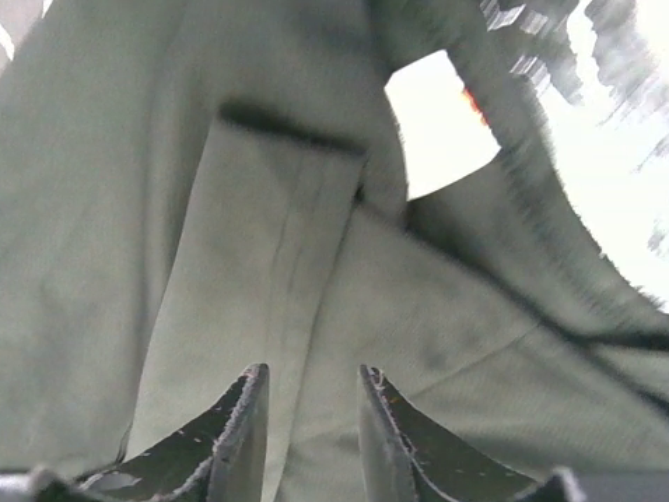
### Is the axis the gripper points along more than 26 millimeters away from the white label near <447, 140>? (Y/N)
Y.

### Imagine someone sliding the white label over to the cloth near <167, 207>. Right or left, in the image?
Left.

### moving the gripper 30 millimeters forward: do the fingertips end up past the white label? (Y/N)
N.

